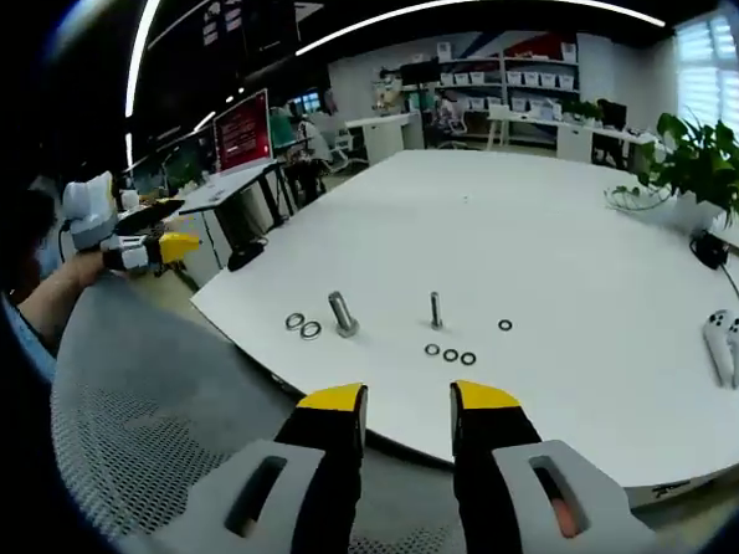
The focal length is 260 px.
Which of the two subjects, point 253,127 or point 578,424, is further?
point 253,127

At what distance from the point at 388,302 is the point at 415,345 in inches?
3.77

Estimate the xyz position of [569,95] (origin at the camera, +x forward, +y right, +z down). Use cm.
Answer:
(301.7, 378.6, -356.5)

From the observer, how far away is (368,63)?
15.656 feet

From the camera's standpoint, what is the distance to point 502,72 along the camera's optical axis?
3589 mm

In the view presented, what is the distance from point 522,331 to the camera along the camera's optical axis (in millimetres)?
296

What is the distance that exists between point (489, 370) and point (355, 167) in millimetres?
4139

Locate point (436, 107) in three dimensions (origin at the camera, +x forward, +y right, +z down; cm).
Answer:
(401.5, 117.4, -315.1)

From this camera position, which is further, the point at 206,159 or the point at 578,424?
the point at 206,159

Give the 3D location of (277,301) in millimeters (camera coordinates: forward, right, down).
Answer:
(471, -173, 46)

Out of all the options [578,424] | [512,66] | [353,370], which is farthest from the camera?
[512,66]

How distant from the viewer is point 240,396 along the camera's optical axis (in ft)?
0.98

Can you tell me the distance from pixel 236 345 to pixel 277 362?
0.11m

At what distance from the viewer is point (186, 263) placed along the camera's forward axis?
2037mm

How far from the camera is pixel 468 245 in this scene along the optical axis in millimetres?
475

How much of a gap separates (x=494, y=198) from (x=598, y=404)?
0.57 metres

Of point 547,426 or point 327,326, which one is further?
point 327,326

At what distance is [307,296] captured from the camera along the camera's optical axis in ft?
1.52

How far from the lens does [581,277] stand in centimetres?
33.2

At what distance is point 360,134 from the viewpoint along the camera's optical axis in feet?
12.51

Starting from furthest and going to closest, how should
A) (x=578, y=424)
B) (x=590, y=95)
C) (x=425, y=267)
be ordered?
1. (x=590, y=95)
2. (x=425, y=267)
3. (x=578, y=424)

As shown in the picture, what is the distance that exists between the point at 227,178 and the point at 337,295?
2.561ft

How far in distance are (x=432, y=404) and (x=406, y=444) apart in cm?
5.4
